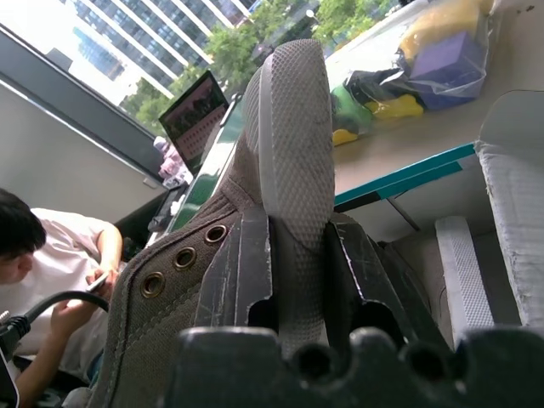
Ranking the dark treaded sole at pixel (289, 127) and the surface at (411, 267) by distance from the camera, which comes out farther?
[A] the dark treaded sole at pixel (289, 127) [B] the surface at (411, 267)
B
Estimate depth: the person at pixel (34, 264).
[A] 17.2 inches [B] 36.3 inches
B
distance from the surface at (187, 138) to the person at pixel (34, 264)?
[A] 21.8 inches [B] 31.7 inches
A
From the camera's point of view, how much farther is the surface at (456, 104) than the surface at (167, 328)?
[A] 3.3 inches [B] 5.7 inches [C] 9.8 inches
C
